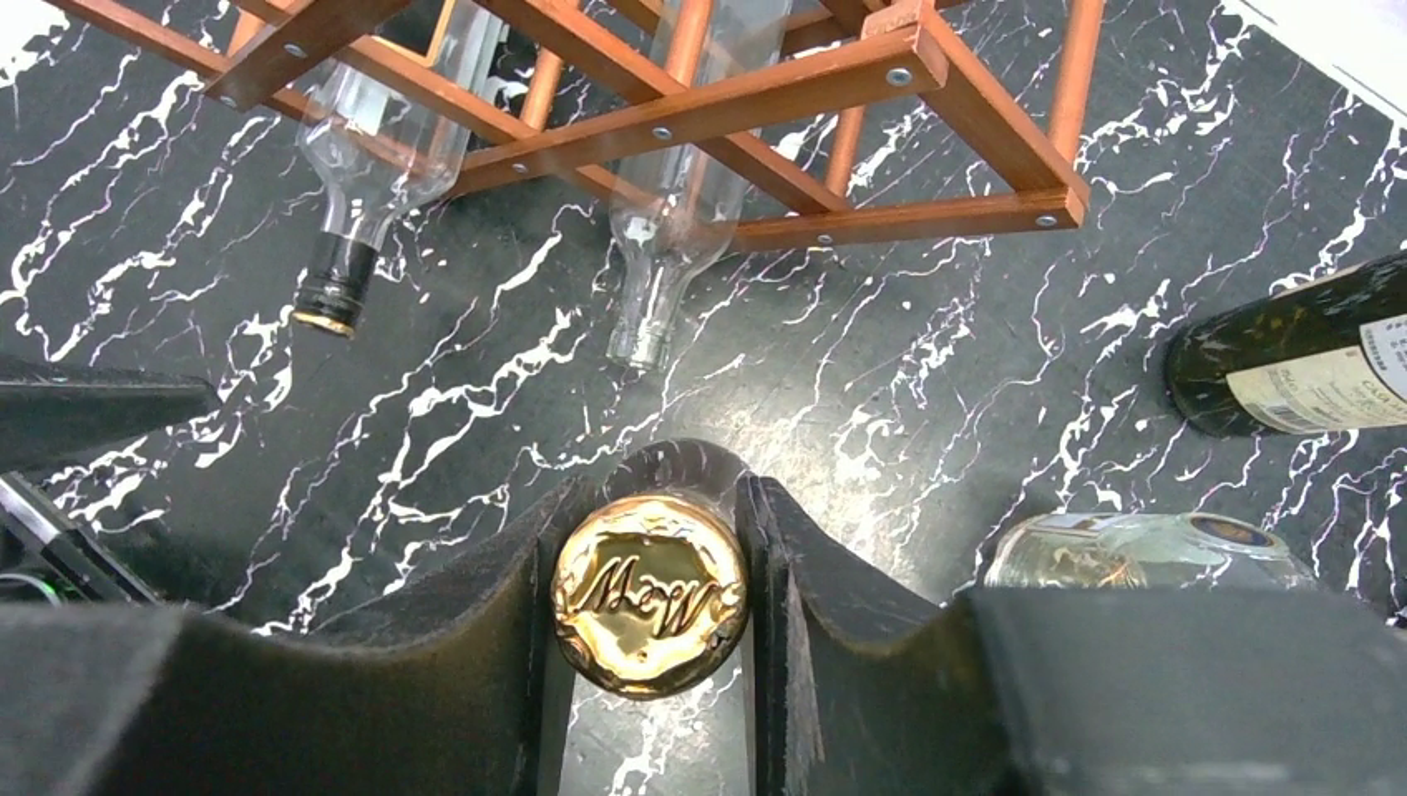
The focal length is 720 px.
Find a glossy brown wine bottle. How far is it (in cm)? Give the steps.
Pixel: (1286, 365)
Edge pixels: (1284, 292), (1298, 433)
Span in pixels = sqrt((1298 - 1284)^2 + (433 - 292)^2) = 142 px
True span ≈ 7.0 cm
Distance = focal length * true span / span in pixels = 720 * 7.0 / 142 = 35.5 cm
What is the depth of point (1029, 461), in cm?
42.3
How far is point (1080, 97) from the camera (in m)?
0.280
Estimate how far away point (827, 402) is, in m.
0.427
